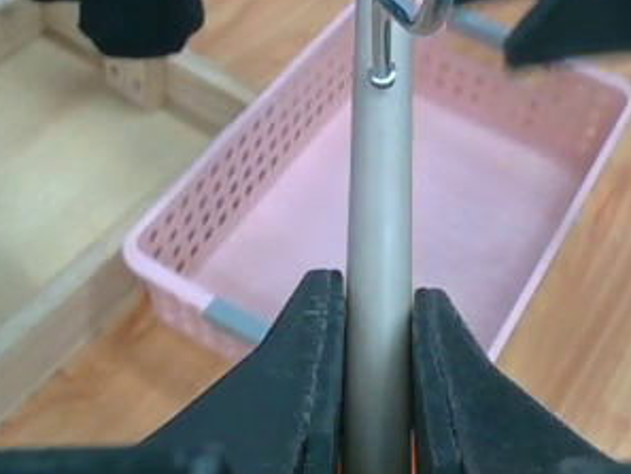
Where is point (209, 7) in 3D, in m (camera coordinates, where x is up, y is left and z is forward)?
(0.191, 0.087, 0.761)

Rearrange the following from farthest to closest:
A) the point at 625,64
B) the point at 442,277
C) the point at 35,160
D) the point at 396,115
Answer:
1. the point at 625,64
2. the point at 35,160
3. the point at 442,277
4. the point at 396,115

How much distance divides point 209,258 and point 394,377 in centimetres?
48.6

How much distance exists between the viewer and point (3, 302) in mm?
583

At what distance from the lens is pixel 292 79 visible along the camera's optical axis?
0.605m

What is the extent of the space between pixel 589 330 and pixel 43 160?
1.275 feet

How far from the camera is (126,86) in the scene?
0.679m

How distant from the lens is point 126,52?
34.8 centimetres

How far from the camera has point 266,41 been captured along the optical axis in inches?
29.00

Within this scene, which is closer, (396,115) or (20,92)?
(396,115)

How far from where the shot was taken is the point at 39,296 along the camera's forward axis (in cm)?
53.2

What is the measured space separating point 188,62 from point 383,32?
20.17 inches

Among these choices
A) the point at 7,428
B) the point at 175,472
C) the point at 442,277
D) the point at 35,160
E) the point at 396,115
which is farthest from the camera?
the point at 35,160

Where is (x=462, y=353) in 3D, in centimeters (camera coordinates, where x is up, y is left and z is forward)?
(-1.4, -1.8, 10.9)

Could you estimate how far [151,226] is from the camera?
0.527m

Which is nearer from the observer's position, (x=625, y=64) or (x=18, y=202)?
(x=18, y=202)

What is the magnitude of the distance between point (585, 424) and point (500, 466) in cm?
49.9

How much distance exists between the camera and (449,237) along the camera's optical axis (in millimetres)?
621

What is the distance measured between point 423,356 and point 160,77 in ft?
1.888

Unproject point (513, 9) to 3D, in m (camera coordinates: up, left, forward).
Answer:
(0.175, -0.152, 0.687)

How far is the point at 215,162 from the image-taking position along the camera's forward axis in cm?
56.4

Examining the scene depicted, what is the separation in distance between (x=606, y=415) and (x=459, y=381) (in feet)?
1.586
